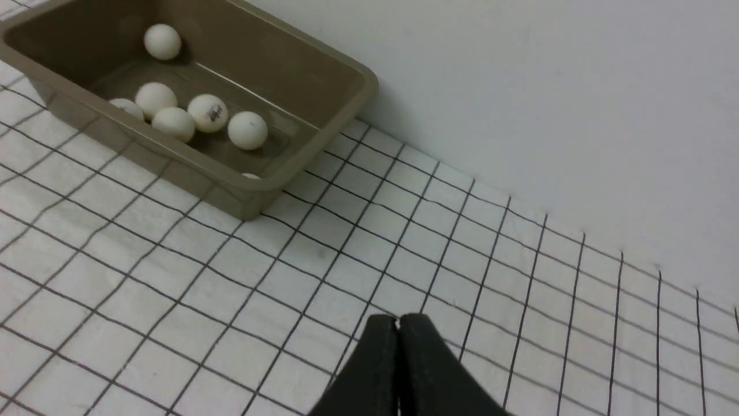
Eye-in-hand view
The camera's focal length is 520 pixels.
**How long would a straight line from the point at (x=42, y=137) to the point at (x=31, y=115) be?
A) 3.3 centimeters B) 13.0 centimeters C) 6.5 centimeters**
A) 3.3 centimeters

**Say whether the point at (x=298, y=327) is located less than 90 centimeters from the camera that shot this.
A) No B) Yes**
B) Yes

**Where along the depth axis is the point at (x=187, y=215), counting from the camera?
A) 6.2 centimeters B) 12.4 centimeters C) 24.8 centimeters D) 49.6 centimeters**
D) 49.6 centimeters

